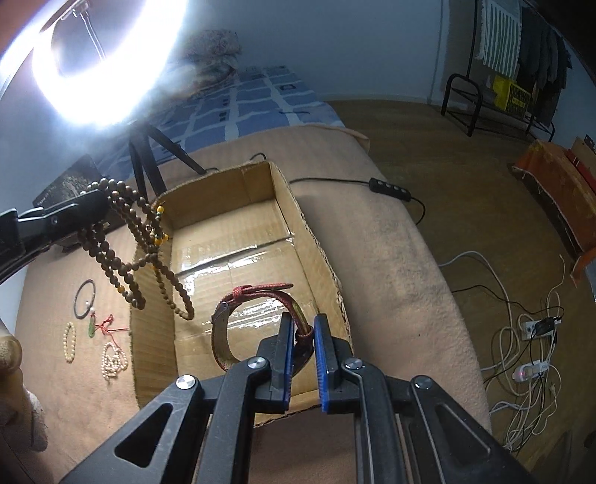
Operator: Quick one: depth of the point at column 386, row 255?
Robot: Depth: 9.9 inches.
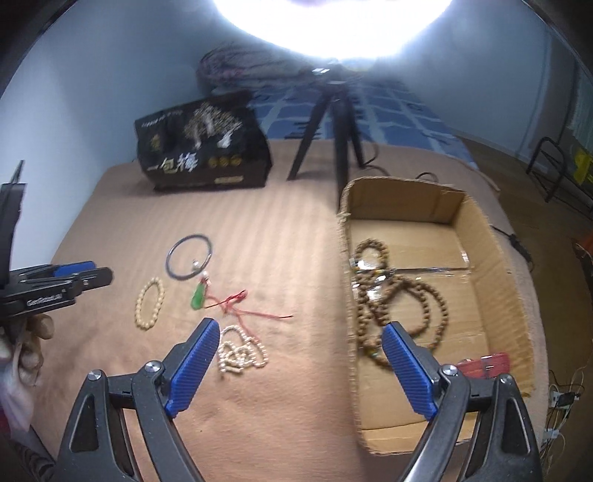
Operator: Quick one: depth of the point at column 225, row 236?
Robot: Depth: 11.4 inches.
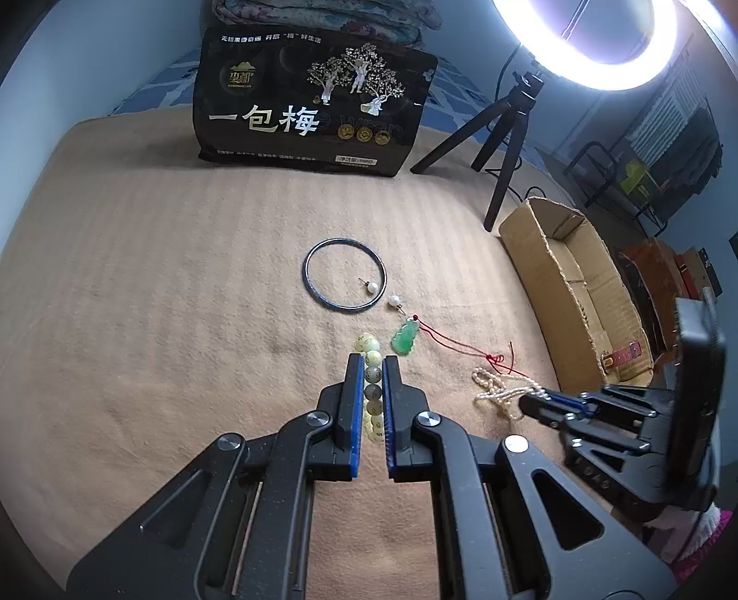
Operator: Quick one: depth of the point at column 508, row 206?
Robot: Depth: 14.7 inches.
